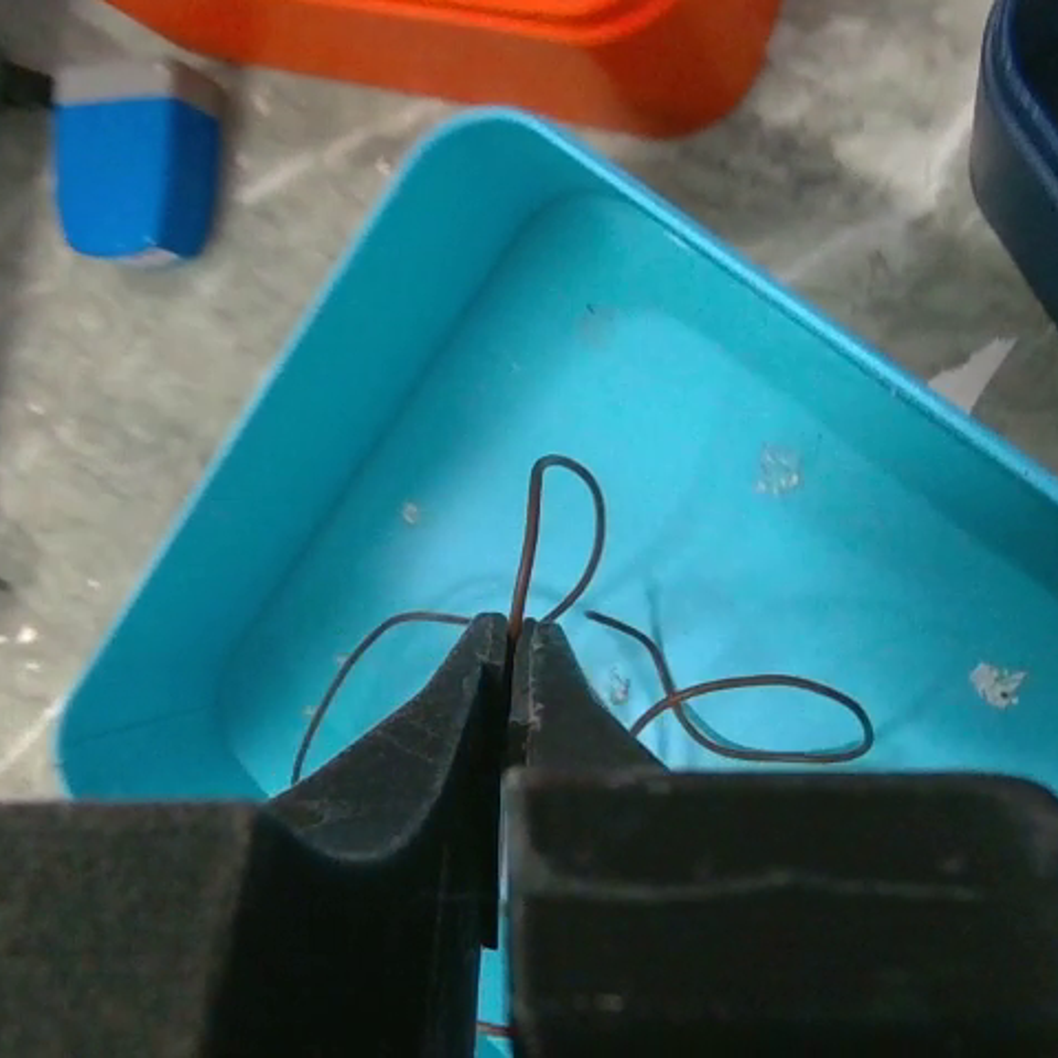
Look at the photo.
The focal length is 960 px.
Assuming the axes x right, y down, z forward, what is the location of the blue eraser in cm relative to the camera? [-11.4, -11.2, 25.6]
